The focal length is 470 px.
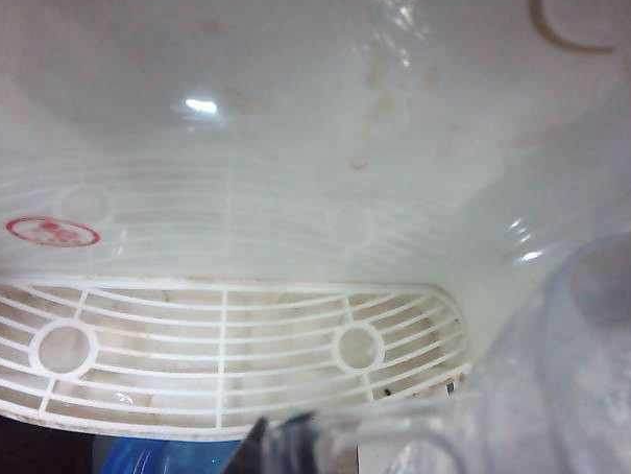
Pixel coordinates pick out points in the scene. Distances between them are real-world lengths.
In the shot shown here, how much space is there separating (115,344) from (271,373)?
0.07 metres

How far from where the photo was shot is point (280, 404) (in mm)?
200

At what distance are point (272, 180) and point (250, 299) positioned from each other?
101 millimetres

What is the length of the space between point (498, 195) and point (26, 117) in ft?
0.37

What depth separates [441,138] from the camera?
0.10 m

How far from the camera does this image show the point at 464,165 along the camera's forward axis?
0.11 meters

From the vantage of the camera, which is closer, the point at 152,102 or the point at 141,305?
the point at 152,102

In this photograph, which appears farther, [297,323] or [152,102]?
[297,323]

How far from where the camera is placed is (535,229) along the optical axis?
0.498ft

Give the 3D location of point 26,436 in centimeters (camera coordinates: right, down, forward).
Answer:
(-27.4, 19.0, 45.2)

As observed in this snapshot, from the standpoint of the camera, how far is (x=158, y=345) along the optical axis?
0.20 meters

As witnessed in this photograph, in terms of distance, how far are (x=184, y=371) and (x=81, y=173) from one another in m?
0.11

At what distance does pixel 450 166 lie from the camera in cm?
11.5

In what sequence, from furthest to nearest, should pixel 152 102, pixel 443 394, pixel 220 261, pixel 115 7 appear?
pixel 443 394
pixel 220 261
pixel 152 102
pixel 115 7

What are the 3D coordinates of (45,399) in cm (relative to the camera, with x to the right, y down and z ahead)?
(-10.3, 6.2, 18.3)

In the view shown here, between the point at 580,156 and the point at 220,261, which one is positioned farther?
the point at 220,261

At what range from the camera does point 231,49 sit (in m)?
0.08

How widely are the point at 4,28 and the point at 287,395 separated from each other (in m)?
0.17

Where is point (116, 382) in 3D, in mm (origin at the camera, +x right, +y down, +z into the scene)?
(-80, 58, 191)

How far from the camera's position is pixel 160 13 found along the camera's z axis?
71mm

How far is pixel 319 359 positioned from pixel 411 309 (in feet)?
0.16

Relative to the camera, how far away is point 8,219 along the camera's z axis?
0.14 m

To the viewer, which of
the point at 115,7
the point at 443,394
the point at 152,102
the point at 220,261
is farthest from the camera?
the point at 443,394
